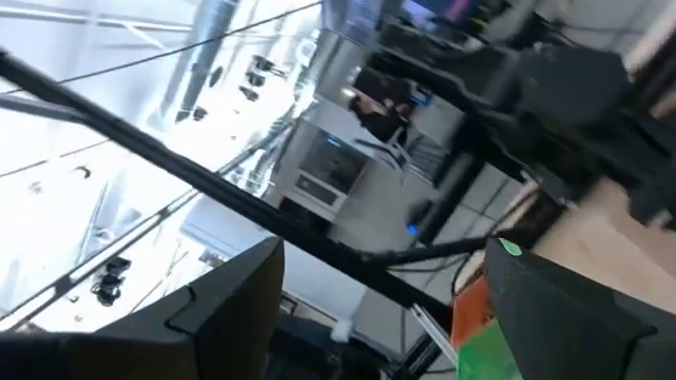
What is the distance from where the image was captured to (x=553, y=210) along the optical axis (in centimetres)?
66.0

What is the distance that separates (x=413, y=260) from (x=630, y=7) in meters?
2.962

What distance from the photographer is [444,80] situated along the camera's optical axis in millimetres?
464

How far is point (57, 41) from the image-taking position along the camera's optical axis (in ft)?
8.959

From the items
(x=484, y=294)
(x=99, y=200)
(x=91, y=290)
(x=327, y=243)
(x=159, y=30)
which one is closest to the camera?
(x=484, y=294)

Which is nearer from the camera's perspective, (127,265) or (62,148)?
(62,148)

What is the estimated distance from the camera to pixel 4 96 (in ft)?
2.157

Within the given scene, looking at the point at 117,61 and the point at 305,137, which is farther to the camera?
the point at 305,137

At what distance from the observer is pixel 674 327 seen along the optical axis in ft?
0.195

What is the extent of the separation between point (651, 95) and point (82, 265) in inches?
131.01

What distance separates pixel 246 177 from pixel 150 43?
1968mm

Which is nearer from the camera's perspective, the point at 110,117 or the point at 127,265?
the point at 110,117

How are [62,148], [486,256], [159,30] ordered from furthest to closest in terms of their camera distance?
[159,30] → [62,148] → [486,256]

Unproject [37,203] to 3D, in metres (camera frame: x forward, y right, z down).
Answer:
(3.299, -2.484, 0.110)

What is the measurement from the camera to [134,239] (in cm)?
345.1

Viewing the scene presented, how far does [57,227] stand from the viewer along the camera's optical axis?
11.976ft

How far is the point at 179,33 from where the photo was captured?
3924 mm

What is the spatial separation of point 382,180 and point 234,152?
6.107 ft

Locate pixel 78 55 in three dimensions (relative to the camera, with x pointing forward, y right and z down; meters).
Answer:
(2.946, -1.924, -1.001)

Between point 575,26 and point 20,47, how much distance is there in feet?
13.476

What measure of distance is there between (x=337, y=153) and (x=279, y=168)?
77.9 cm

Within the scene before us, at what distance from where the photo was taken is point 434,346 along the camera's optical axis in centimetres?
79.5

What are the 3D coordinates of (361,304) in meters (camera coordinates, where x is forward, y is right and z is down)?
(4.796, 0.291, 1.388)
